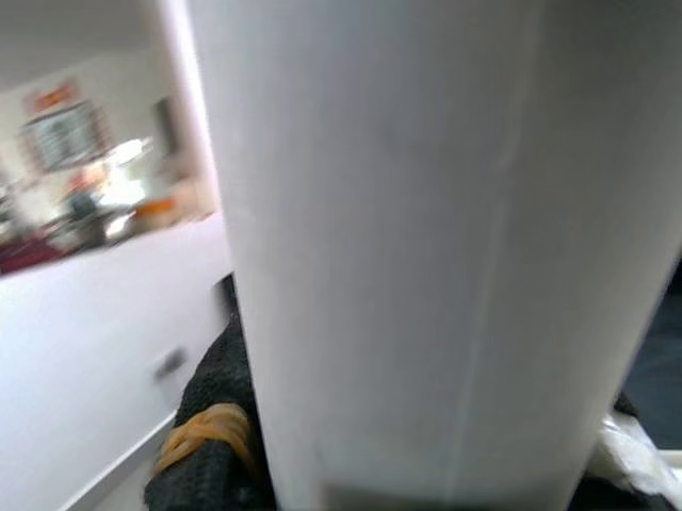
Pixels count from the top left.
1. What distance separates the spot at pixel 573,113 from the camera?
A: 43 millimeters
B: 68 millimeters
A: 43 millimeters
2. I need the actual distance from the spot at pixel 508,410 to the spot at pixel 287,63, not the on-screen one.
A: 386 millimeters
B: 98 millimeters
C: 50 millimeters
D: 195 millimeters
C: 50 millimeters
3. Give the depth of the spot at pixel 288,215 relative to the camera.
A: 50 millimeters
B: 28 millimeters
A: 50 millimeters
